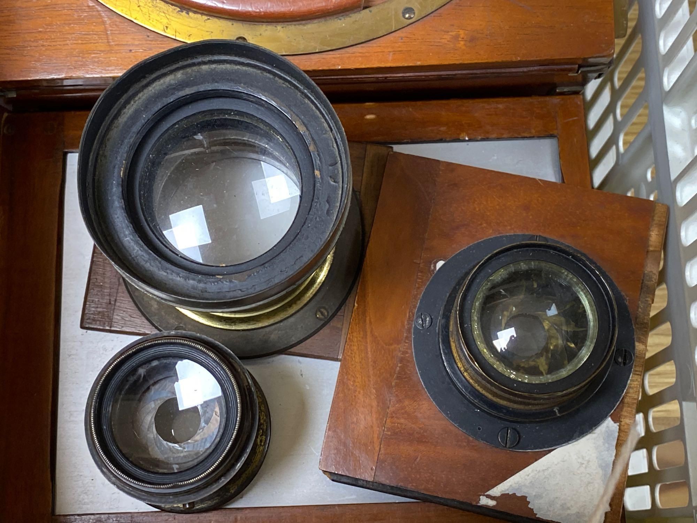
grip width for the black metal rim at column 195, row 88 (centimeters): 9.3
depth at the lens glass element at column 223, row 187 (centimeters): 39.5
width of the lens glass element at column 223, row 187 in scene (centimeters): 5.9
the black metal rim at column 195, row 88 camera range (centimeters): 35.1
